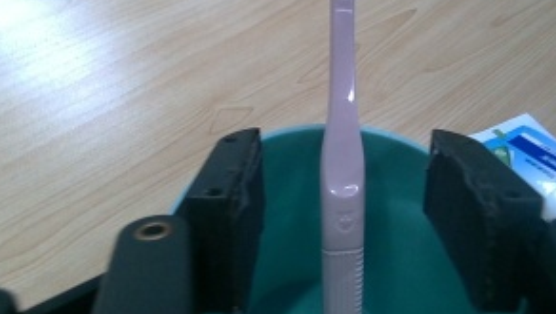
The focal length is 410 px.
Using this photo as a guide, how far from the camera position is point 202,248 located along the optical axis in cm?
7.9

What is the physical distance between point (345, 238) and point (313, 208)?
0.042 meters

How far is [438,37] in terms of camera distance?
30.4 centimetres

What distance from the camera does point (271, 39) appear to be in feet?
0.975

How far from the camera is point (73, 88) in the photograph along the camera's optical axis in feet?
0.864

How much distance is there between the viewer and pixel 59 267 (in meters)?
0.195

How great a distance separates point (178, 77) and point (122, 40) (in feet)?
0.173

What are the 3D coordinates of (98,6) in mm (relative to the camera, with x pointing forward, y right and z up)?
(313, -128, 108)

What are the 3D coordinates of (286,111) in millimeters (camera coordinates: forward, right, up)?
(256, 6, 28)

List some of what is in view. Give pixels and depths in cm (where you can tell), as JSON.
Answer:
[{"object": "teal cup", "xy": [412, 292], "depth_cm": 14.4}, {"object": "pink toothbrush", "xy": [341, 84]}]

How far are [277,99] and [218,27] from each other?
0.082 metres

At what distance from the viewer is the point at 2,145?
236mm

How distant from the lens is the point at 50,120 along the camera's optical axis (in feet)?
0.814

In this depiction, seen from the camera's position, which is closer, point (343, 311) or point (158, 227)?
point (158, 227)

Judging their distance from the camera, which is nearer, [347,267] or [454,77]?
[347,267]

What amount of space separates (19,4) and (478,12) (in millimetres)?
345

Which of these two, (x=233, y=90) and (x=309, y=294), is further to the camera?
(x=233, y=90)

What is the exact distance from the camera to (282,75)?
0.903 feet
